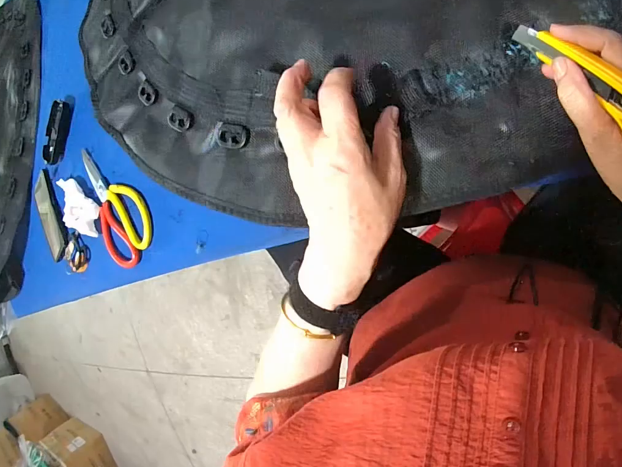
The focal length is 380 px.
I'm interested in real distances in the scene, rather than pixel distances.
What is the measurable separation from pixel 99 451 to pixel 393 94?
3.255m

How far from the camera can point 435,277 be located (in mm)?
412

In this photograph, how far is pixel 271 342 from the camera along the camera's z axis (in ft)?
1.165

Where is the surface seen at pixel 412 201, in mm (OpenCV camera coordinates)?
(85, -27, 310)

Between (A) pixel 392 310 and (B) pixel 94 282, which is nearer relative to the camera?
(A) pixel 392 310

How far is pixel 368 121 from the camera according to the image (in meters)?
0.319

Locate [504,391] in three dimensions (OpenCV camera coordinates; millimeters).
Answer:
(117, 99, 196)

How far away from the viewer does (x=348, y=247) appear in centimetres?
27.8

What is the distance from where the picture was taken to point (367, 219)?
0.267 meters

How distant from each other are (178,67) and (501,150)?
14.48 inches

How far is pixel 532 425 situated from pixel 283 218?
0.285m

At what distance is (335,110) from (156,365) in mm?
1803

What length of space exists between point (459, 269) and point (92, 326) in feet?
7.711

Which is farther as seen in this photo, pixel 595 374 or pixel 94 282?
pixel 94 282

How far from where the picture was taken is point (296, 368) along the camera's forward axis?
33.6cm

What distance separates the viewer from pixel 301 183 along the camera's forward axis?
286 millimetres

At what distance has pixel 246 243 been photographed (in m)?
0.403

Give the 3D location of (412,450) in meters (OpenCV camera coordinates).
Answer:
(0.055, 0.127, 0.187)

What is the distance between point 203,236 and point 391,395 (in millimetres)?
286

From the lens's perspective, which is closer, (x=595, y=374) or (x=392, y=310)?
(x=595, y=374)

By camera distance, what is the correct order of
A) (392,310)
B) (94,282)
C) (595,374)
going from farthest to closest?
(94,282) > (392,310) > (595,374)

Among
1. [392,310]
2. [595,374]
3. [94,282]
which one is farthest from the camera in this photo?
[94,282]

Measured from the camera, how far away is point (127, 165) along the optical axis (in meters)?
0.459
